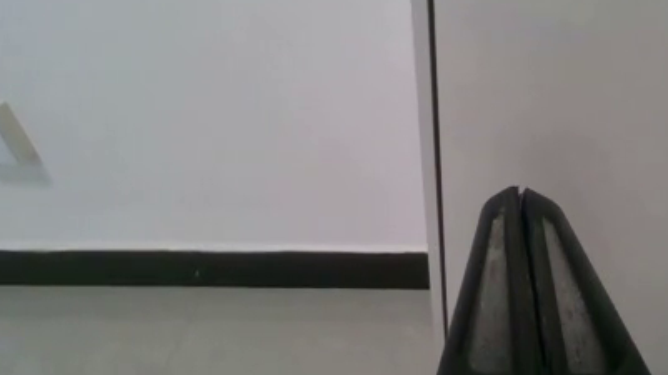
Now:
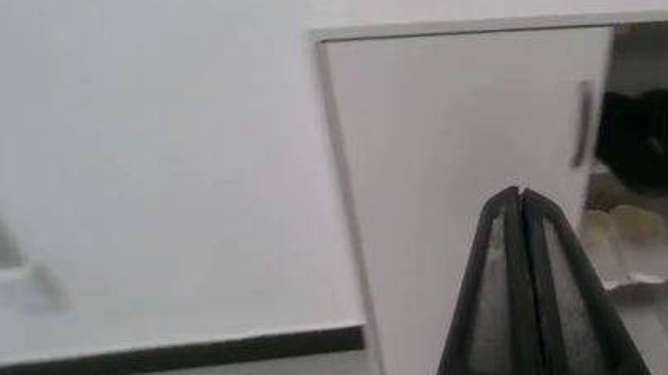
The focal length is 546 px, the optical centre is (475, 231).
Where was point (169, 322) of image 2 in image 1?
[170, 217]
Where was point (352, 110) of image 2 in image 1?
out of view
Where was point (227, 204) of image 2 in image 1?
[248, 35]
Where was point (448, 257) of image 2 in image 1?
[594, 30]
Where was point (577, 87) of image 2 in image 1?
out of view
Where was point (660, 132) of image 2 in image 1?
out of view
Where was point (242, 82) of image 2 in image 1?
out of view
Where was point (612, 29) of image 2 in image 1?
out of view
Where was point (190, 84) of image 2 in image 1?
out of view
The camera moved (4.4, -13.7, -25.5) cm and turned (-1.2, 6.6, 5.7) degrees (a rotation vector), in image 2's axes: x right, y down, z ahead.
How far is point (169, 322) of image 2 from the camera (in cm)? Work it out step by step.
In image 1: (170, 217)
Lens distortion: small
With the camera's turn undone = (170, 217) rotated by (1.2, -6.6, -5.7) degrees = (81, 240)
Shift in x = 81 - 169 = -88 px
Pixels from centre = 81 - 475 = -394 px
Depth = (focal length * move right - pixels from centre * move ahead) / shift = (546 * 4.4 - (-394) * (-25.5)) / (-88) = (2402.4 - 10047) / (-88) = -7644.6 / (-88) = 86.9 cm
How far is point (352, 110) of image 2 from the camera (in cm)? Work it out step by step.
In image 1: out of view, so can't triangulate
Estimated depth ≈ 41.2 cm
